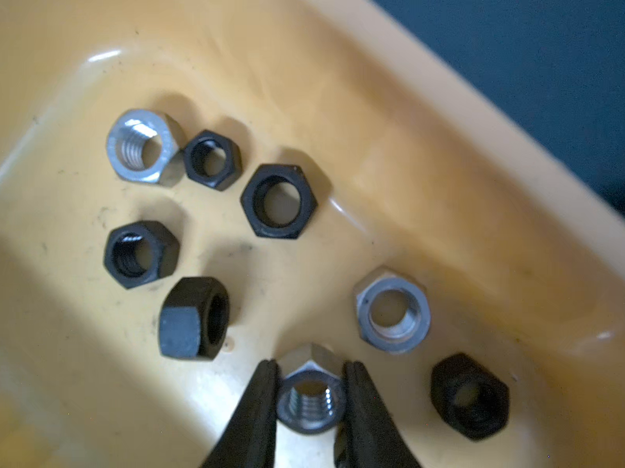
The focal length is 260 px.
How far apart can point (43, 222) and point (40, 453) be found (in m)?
0.078

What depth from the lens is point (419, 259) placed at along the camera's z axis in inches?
3.82

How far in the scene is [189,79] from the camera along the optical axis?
99 millimetres

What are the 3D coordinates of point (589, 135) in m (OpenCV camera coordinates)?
(0.101, -0.033, 0.099)

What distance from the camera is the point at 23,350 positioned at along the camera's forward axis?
97 millimetres

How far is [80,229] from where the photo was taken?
98 mm

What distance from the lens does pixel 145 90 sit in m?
0.100

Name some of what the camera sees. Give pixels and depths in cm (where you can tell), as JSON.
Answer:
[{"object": "storage box", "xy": [449, 133]}, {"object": "silver nut", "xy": [309, 403], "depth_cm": 8.8}]

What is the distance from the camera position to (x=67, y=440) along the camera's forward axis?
95mm

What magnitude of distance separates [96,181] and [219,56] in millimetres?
66

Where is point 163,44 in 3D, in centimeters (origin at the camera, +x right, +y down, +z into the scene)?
(-5.7, -6.7, 9.7)

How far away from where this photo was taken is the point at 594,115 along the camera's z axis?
99mm

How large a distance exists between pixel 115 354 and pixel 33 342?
3.3 cm

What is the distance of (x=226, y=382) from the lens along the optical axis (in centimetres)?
9.7

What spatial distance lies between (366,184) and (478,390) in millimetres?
76
